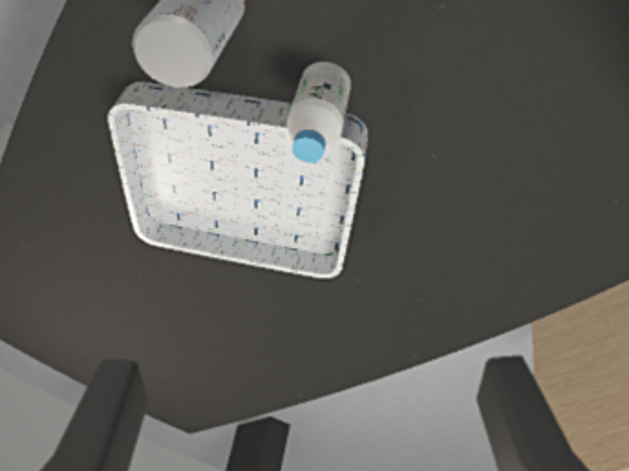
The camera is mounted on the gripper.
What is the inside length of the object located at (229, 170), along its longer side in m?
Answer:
0.28
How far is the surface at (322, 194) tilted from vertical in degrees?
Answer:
90
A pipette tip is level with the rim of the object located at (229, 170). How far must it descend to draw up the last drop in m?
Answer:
0.04
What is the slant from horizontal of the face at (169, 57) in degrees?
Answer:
0
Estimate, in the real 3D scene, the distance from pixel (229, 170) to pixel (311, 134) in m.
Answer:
0.22
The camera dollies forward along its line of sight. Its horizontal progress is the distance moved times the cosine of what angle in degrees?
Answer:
39
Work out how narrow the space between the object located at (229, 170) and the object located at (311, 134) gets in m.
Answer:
0.01
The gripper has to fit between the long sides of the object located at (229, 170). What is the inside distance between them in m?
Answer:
0.24
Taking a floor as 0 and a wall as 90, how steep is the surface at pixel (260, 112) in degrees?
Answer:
90
